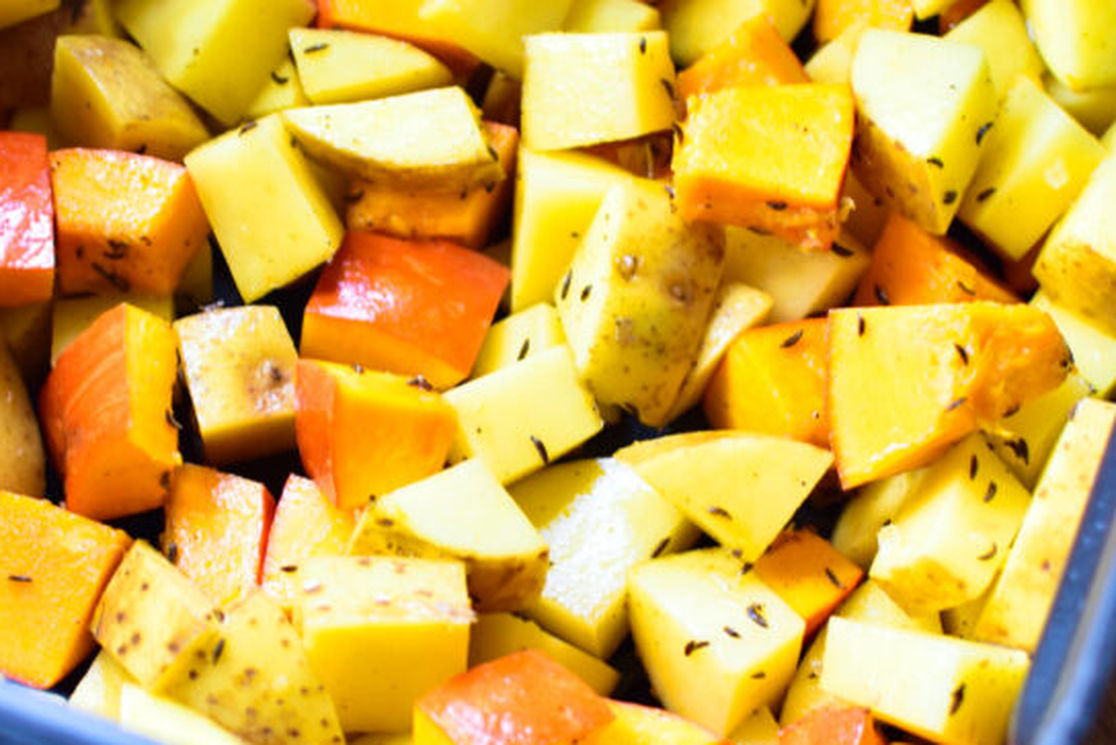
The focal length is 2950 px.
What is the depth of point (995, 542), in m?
0.424
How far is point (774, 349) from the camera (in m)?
0.451
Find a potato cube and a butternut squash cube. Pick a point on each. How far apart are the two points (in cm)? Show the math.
Potato cube: pixel (639, 300), depth ≈ 44.7 cm
Butternut squash cube: pixel (928, 686), depth ≈ 40.7 cm
Gap in the image plane ≈ 6.6 cm
Depth gap = 44.7 − 40.7 = 4.0 cm
Total distance = √(gap in the image plane² + depth gap²) = √(6.6² + 4.0²) = 7.7 cm
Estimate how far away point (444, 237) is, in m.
0.469
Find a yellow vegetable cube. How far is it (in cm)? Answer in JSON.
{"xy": [216, 19], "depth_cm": 47.4}
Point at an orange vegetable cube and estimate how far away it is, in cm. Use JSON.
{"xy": [930, 378], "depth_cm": 42.9}
